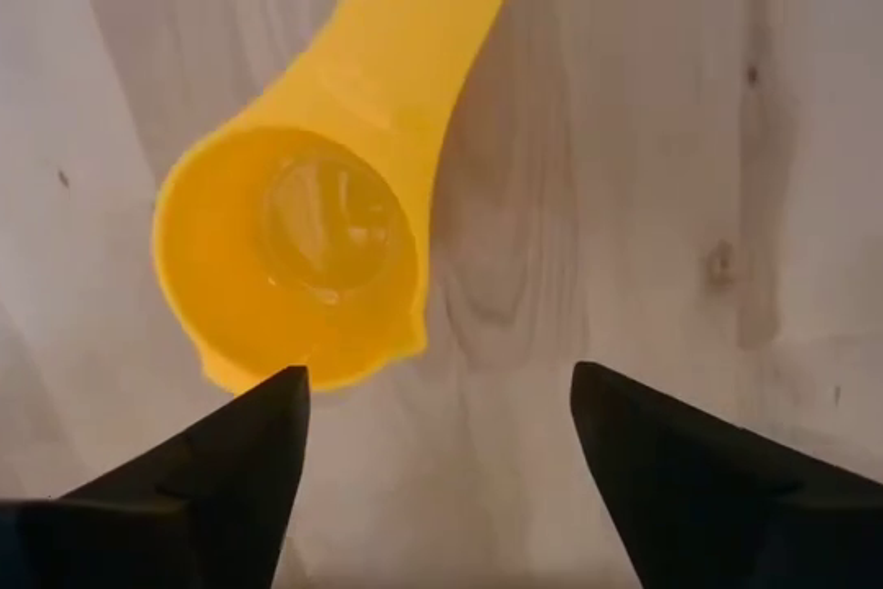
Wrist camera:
The camera is separated from the yellow cup at [296, 256] by 7 inches.
